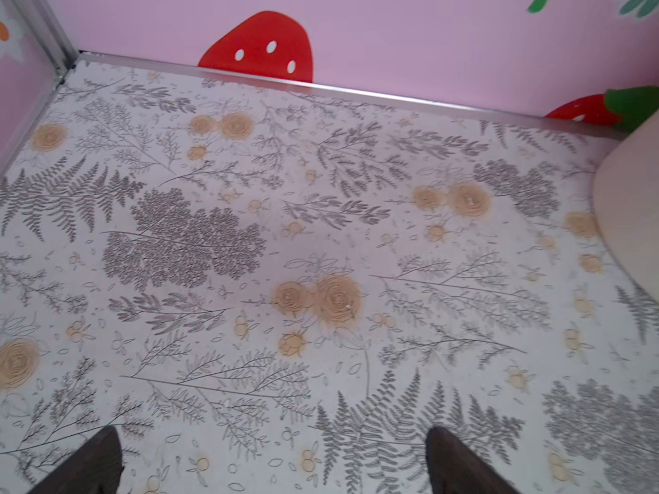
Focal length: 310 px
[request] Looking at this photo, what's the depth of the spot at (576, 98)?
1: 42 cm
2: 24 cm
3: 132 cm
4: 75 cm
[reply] 1
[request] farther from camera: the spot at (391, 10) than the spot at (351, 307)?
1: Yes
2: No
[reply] 1
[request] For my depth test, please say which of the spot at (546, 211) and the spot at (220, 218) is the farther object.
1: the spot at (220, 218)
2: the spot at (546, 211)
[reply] 2
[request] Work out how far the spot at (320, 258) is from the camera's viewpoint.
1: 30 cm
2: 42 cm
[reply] 1
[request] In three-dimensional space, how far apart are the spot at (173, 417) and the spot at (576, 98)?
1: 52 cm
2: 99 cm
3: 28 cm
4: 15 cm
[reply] 1
